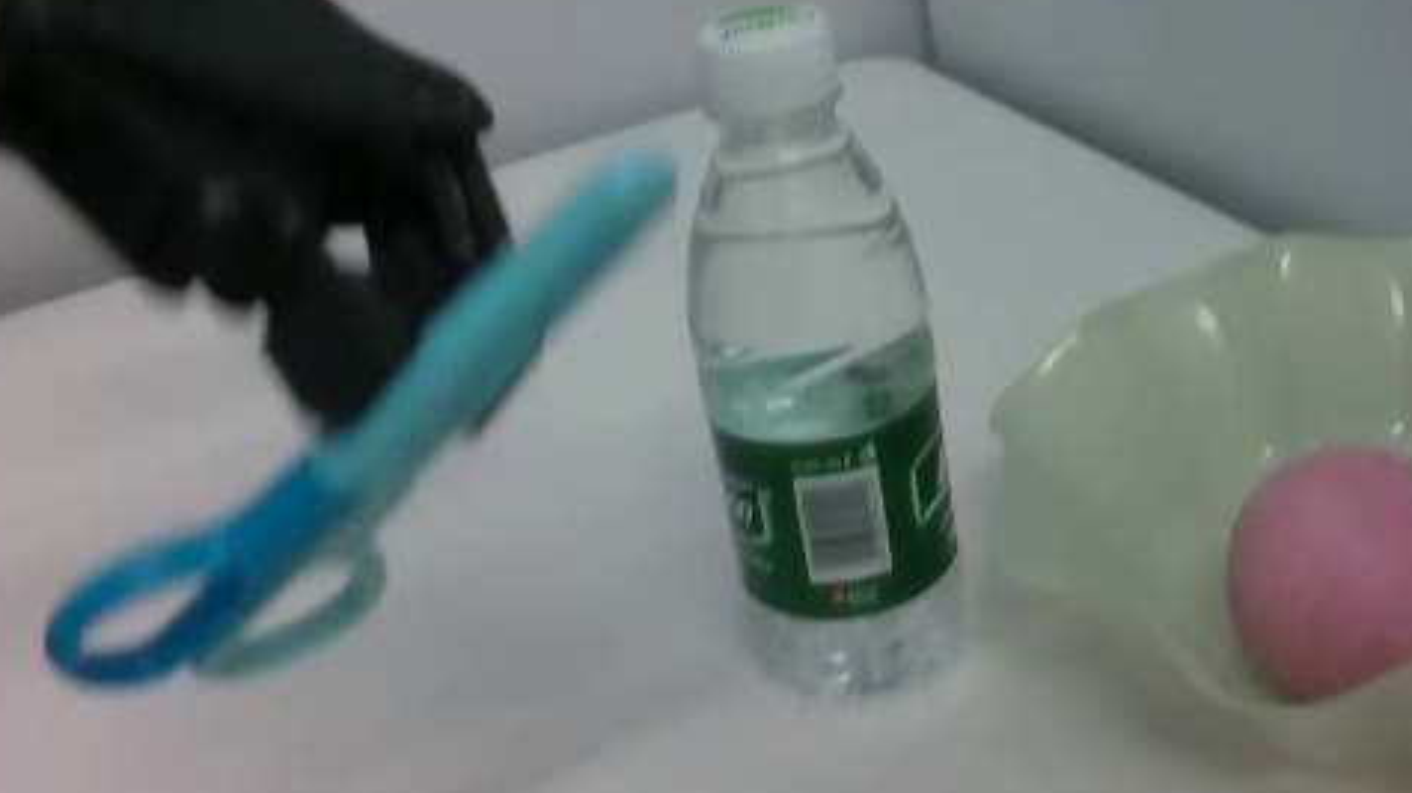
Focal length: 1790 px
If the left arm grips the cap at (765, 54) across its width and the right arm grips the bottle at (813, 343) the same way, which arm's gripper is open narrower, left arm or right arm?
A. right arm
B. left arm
B
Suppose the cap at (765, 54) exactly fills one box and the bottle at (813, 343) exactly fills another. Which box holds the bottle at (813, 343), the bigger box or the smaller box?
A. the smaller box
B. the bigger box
B
